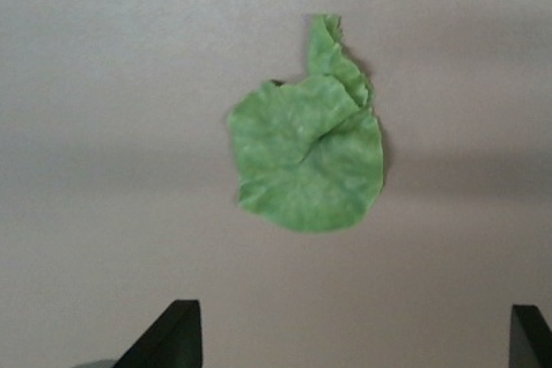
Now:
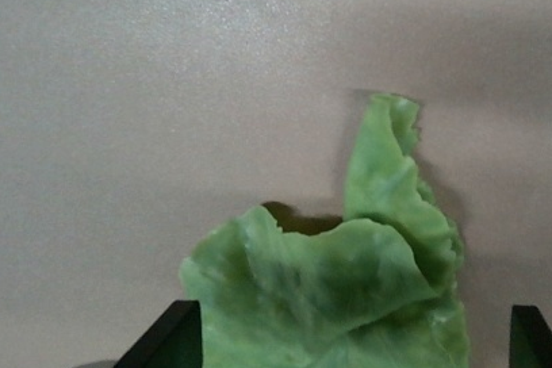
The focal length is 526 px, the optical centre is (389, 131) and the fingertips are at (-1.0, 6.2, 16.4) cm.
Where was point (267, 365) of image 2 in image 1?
[279, 166]
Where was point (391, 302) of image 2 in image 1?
[338, 118]
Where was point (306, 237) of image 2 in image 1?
[291, 87]
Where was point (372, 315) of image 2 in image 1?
[329, 127]
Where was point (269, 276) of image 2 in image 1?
[274, 116]
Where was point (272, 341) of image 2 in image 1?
[280, 151]
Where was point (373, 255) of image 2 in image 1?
[325, 92]
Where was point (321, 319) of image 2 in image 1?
[304, 134]
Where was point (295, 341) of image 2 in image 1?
[292, 148]
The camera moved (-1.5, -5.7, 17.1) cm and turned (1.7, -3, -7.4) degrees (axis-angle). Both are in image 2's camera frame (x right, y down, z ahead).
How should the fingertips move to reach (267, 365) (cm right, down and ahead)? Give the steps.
Match in image 1: (279, 166)
Lens distortion: small
With the camera's turn undone = (279, 166) rotated by (-1.7, 3, 7.4) degrees = (303, 169)
Parallax in y = 169 - 365 = -196 px
Pixels from centre = 169 - 131 = 38 px
Depth = (focal length * move down - pixels from centre * move ahead) / parallax = (526 * (-5.7) - 38 * 17.1) / (-196) = (-2998.2 - 649.8) / (-196) = -3648 / (-196) = 18.6 cm
Right of the camera ≈ -4.4 cm
Down from the camera ≈ 8.4 cm
Offset = (right, down, depth) - fingertips = (-4.4, 8.4, 18.6) - (-1.0, 6.2, 16.4) = (-3.4, 2.2, 2.2) cm
Between the fingers? no
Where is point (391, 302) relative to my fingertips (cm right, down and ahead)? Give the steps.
Match in image 1: (338, 118)
Lens distortion: small
With the camera's turn undone = (338, 118) rotated by (-1.7, 3, 7.4) degrees = (367, 129)
Parallax in y = 129 - 302 = -173 px
Pixels from centre = 129 - 131 = -2 px
Depth = (focal length * move down - pixels from centre * move ahead) / parallax = (526 * (-5.7) - (-2) * 17.1) / (-173) = (-2998.2 - (-34.2)) / (-173) = -2964 / (-173) = 17.1 cm
Right of the camera = (x - centre x) * depth / focal length = (391 - 389) * 17.1 / 526 = 0.1 cm
Down from the camera = (y - centre y) * depth / focal length = (302 - 131) * 17.1 / 526 = 5.6 cm
Offset = (right, down, depth) - fingertips = (0.1, 5.6, 17.1) - (-1.0, 6.2, 16.4) = (1.1, -0.6, 0.7) cm
Between the fingers? maybe
